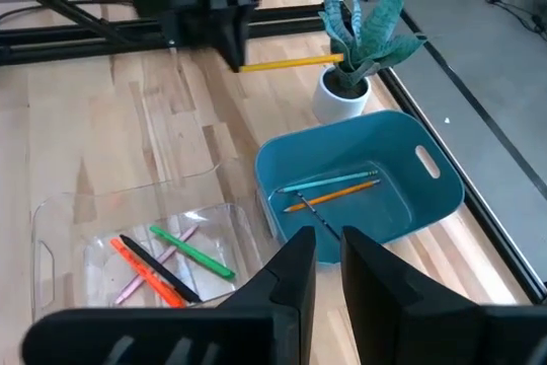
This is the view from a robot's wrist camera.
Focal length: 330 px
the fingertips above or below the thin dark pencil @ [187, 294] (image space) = Above
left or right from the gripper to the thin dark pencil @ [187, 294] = Left
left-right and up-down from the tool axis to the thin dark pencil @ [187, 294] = Left: 164 mm; down: 239 mm
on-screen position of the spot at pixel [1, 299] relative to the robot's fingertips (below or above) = Below
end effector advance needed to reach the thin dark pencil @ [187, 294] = 264 mm
